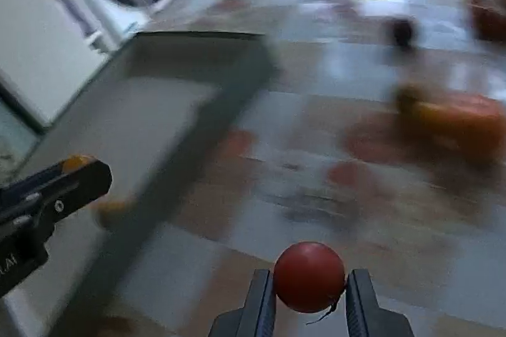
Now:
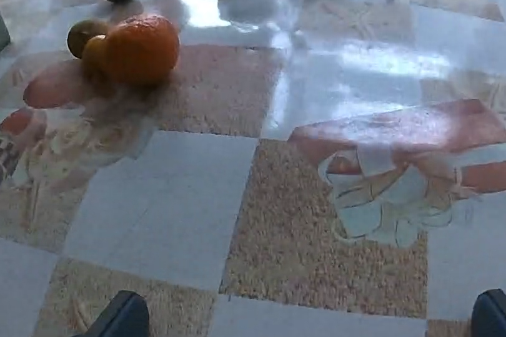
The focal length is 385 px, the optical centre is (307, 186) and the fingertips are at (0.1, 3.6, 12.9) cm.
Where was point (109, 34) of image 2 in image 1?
[451, 109]
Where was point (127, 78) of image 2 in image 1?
[473, 154]
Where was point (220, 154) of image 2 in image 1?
out of view
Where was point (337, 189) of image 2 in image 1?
out of view
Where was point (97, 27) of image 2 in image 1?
[423, 93]
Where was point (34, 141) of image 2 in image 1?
[374, 198]
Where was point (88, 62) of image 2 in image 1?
[413, 124]
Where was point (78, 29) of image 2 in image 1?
[403, 92]
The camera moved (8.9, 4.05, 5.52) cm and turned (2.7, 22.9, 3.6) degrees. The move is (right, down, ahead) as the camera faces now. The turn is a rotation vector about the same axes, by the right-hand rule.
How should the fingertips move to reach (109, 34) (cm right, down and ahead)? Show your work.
Match in image 1: (451, 109)
Lens distortion: too large to triangulate
Depth by eye ≈ 15.4 cm
Right of the camera ≈ -9.3 cm
Down from the camera ≈ -7.1 cm
Offset = (right, down, depth) − fingertips = (-9.3, -7.1, 15.4) − (0.1, 3.6, 12.9) = (-9.4, -10.7, 2.5) cm
If I closed now, would that point be between the fingertips? no
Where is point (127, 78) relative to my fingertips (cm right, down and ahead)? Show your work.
Match in image 1: (473, 154)
Lens distortion: too large to triangulate
Depth by eye ≈ 15.7 cm
Right of the camera ≈ -8.2 cm
Down from the camera ≈ -4.9 cm
Offset = (right, down, depth) − fingertips = (-8.2, -4.9, 15.7) − (0.1, 3.6, 12.9) = (-8.3, -8.5, 2.8) cm
If I closed now, would that point be between the fingertips? no
